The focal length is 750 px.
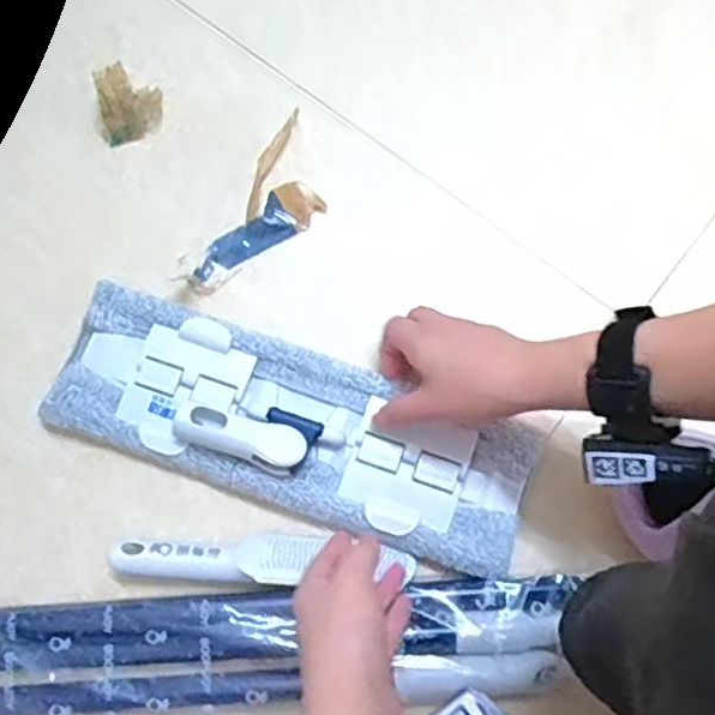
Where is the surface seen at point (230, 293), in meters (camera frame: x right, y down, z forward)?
(-0.102, -0.052, 0.601)

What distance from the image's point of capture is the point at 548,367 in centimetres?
43.7

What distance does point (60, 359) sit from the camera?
59.0 cm

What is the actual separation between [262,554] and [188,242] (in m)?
0.262

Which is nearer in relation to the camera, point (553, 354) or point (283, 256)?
point (553, 354)

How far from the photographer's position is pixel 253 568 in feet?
1.718

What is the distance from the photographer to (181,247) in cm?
62.0

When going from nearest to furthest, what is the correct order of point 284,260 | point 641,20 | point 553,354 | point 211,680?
1. point 553,354
2. point 211,680
3. point 284,260
4. point 641,20

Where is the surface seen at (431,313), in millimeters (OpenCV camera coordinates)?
(54, -32, 542)

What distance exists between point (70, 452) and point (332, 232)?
26.9cm

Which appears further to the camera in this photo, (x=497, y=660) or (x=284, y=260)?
(x=284, y=260)

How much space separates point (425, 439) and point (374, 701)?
22.6 cm

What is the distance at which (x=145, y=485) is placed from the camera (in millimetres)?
566

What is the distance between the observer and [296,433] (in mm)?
536

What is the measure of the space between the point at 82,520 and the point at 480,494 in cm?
29.7

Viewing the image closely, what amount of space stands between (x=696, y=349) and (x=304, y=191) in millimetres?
347

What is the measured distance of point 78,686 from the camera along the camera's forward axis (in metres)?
0.513

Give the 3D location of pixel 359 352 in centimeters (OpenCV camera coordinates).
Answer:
(0.1, -0.4, 60.0)

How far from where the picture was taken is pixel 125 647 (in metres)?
0.518

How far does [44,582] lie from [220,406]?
18.0cm

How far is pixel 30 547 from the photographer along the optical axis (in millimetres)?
554

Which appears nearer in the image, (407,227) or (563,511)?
(563,511)

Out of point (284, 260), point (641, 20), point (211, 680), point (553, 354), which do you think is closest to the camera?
point (553, 354)
